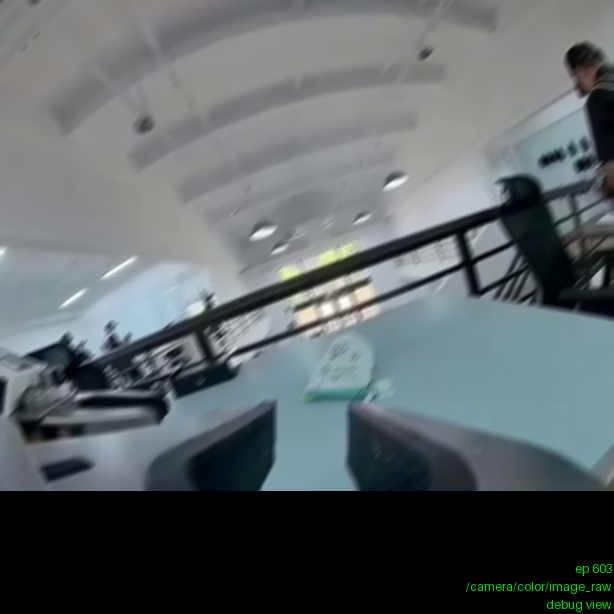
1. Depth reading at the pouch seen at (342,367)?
0.4 metres or so.
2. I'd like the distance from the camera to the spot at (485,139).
Looks like 3.6 metres.
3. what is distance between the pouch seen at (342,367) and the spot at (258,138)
4.7 metres
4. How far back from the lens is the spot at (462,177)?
4.8 metres or so.
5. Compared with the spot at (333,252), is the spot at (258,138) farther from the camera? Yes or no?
No.
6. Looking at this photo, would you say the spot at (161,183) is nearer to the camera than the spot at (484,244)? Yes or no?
No.
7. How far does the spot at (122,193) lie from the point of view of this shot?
The camera is 3.5 metres from the spot at (122,193).
